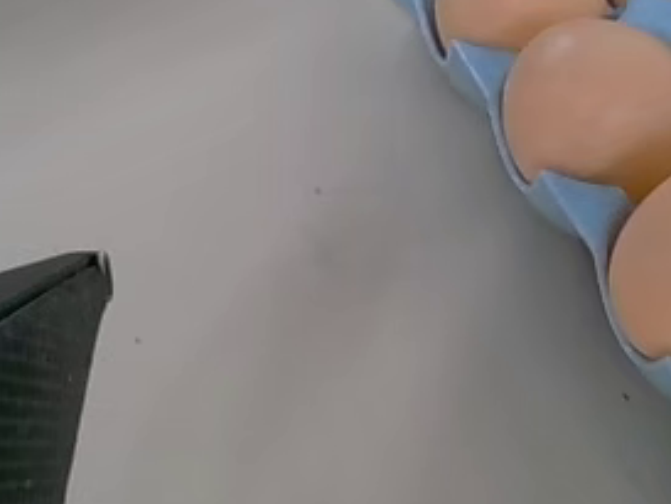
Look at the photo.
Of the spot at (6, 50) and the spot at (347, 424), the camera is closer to the spot at (347, 424).
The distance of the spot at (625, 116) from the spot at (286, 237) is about 84 millimeters.
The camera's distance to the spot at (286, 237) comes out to 228 millimeters.
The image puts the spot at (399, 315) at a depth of 210 millimeters.
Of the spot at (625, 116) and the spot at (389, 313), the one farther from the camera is the spot at (389, 313).
